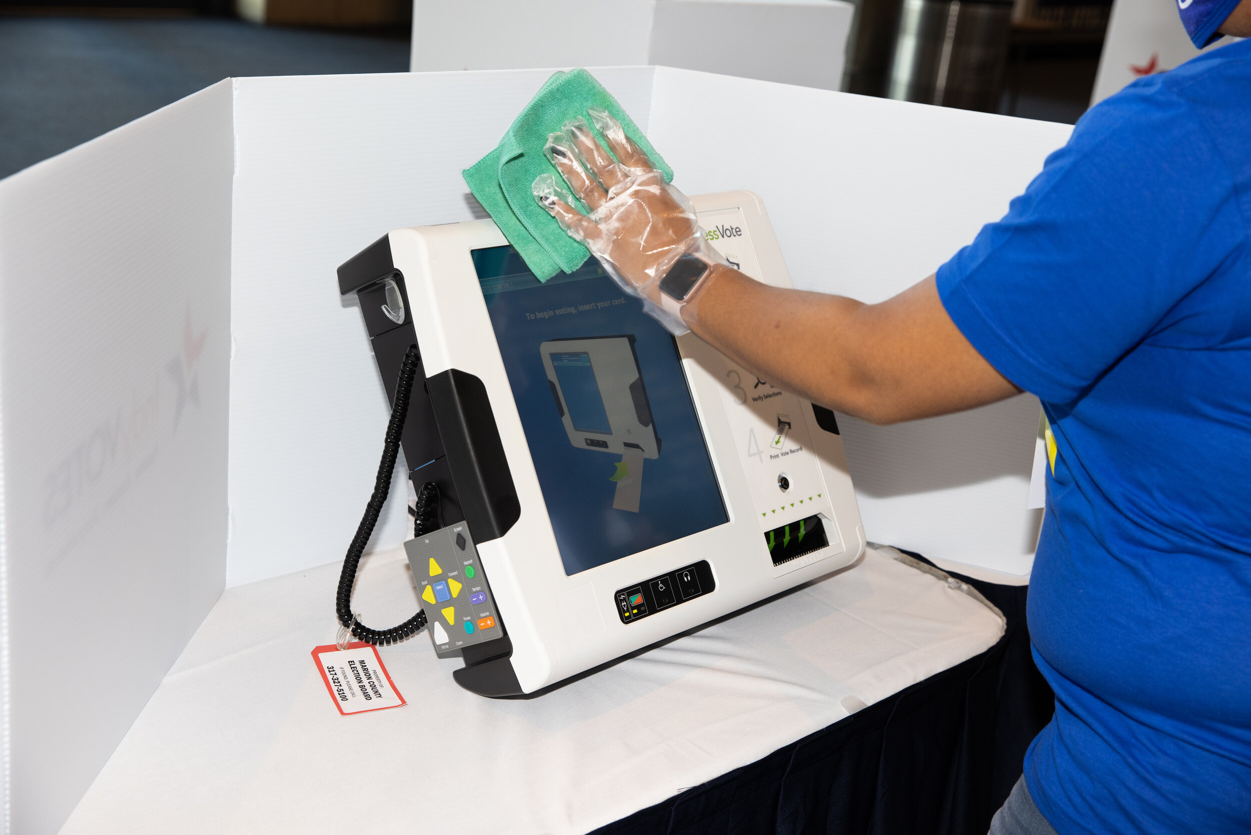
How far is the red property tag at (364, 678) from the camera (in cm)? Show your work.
Edge pixels: (312, 650), (405, 703)
Actual size ≈ 9.8 cm
Apparent size = √((405 - 312)² + (703 - 650)²) = 107 px
Focal length ≈ 990 px
Depth = focal length × actual size / apparent size = 990 × 9.8 / 107 = 90.7 cm
